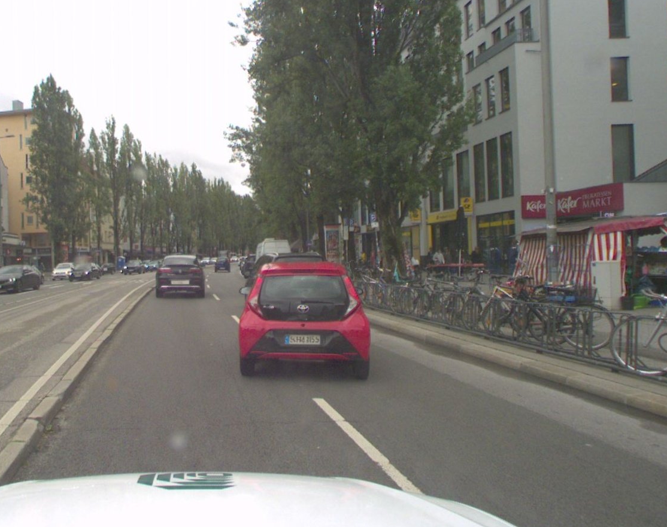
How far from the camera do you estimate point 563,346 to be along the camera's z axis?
9174mm

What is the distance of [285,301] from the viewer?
23.7 feet

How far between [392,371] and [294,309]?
1.76 meters

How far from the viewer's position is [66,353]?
790 centimetres

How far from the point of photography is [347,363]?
24.8ft

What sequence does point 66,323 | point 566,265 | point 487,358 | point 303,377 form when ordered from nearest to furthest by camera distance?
point 303,377
point 487,358
point 66,323
point 566,265

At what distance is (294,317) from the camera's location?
7.25 metres

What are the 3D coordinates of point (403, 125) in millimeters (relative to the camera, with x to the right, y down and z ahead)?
(2668, -5917, 26776)

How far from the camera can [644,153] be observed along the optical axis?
118 feet

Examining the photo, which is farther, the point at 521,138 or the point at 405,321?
the point at 521,138

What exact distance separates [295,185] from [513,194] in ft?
49.1

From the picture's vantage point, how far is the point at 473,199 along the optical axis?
129ft

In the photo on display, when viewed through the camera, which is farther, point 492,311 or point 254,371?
point 492,311

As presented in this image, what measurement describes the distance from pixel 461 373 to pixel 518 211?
28.4 meters

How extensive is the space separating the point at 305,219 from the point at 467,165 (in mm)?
16170

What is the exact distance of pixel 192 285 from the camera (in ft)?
67.3

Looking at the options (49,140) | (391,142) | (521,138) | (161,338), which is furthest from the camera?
(49,140)

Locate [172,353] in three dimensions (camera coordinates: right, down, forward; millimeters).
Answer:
(-2526, 1396, 8749)

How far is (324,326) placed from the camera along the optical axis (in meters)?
7.19

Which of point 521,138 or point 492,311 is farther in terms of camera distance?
point 521,138

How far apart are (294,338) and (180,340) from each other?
13.4 feet

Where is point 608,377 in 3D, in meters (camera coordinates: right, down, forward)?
(2.85, 1.24, 7.51)

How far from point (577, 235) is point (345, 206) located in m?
16.2
